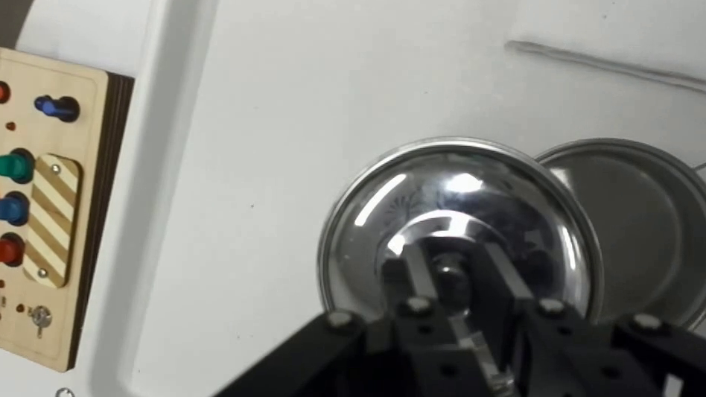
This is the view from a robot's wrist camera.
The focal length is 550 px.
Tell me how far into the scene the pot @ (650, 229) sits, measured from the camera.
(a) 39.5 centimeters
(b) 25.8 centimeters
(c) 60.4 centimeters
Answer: (b) 25.8 centimeters
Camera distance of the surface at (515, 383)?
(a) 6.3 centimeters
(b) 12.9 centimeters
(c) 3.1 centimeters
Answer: (b) 12.9 centimeters
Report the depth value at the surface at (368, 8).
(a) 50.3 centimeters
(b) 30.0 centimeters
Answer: (b) 30.0 centimeters
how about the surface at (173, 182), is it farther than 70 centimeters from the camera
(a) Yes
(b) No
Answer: (b) No
